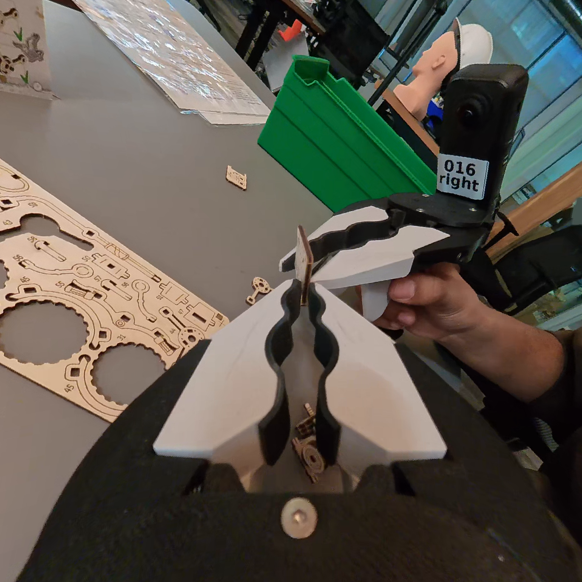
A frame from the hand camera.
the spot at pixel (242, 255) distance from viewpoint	0.263 metres.
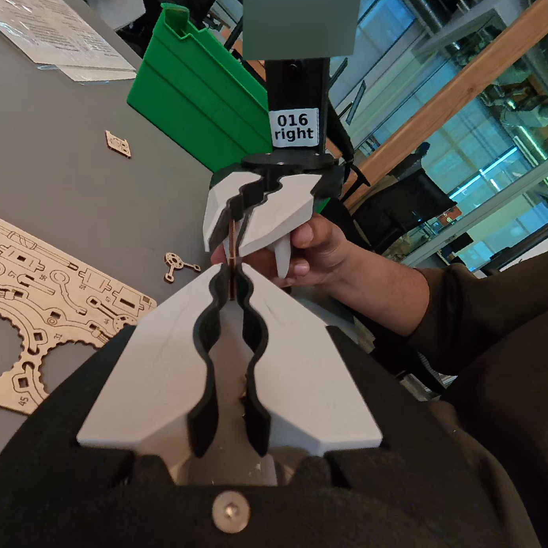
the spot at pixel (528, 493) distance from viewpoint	0.228 metres.
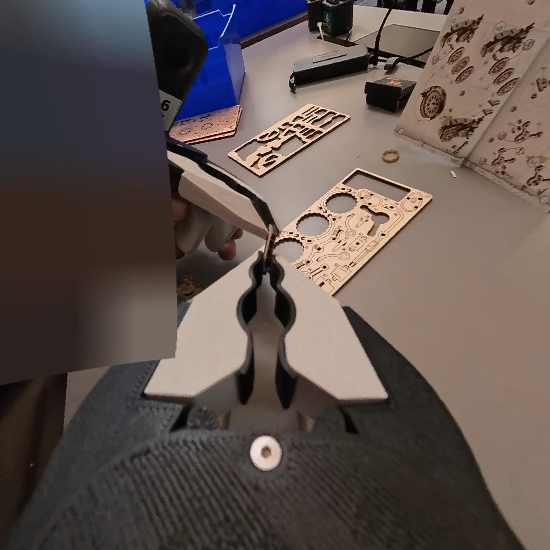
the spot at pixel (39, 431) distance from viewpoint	0.192 metres.
